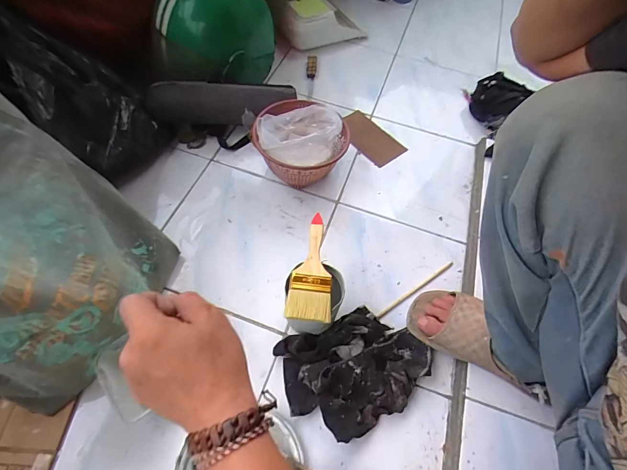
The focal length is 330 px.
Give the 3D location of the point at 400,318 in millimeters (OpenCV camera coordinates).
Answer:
(157, 149, 598)

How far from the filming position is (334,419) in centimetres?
49.0

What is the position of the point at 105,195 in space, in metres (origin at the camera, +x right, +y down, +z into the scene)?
(-0.315, -0.059, 0.505)

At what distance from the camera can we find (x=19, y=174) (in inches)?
15.93

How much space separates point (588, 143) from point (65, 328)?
56.2cm

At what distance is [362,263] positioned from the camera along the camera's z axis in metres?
0.649

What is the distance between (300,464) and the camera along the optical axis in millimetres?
462

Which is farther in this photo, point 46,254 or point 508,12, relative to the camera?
point 508,12

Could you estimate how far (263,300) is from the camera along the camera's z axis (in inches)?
23.49

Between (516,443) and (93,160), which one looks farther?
(93,160)

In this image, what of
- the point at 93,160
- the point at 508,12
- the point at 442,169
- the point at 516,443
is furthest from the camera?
the point at 508,12

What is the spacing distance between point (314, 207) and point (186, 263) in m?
0.276

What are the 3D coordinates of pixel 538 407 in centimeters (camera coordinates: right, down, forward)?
(33.3, 25.6, 49.5)

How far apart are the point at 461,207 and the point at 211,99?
61.1 cm

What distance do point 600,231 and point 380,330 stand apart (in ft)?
1.177

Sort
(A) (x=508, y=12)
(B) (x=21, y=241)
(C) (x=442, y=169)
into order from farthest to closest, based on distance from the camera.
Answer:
(A) (x=508, y=12)
(C) (x=442, y=169)
(B) (x=21, y=241)

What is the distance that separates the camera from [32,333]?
0.387 meters

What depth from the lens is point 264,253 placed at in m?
0.642

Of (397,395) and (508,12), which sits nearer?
(397,395)

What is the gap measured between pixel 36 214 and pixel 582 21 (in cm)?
60.3

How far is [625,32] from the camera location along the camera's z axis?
254 millimetres

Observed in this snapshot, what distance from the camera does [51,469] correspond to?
454mm

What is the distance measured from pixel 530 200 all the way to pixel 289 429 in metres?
0.437
